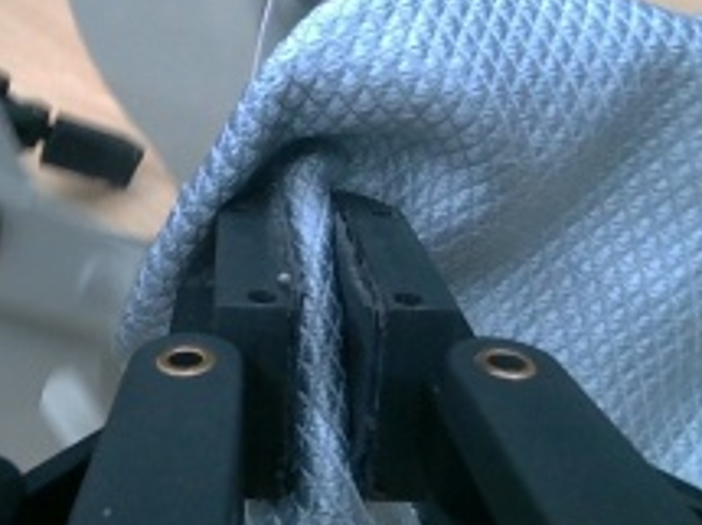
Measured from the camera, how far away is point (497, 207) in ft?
0.346

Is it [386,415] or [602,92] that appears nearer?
[386,415]

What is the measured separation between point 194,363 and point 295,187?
35mm

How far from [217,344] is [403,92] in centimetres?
4.3

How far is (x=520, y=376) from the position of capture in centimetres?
7.2

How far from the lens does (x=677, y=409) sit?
12.6cm

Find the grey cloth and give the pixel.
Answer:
(602, 164)

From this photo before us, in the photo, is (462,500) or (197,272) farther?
(197,272)

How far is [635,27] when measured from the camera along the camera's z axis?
0.338ft

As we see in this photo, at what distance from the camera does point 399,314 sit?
0.255 ft

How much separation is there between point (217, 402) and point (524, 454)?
0.027m

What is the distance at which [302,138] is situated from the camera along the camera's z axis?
10.0 centimetres

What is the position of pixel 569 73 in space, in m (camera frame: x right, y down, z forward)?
(0.029, -0.026, 0.100)

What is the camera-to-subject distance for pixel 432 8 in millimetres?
97

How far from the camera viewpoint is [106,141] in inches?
11.26

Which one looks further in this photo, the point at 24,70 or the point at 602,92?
the point at 24,70

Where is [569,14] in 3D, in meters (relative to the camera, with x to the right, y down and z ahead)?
(0.030, -0.035, 0.102)

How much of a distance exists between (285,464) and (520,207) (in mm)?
51
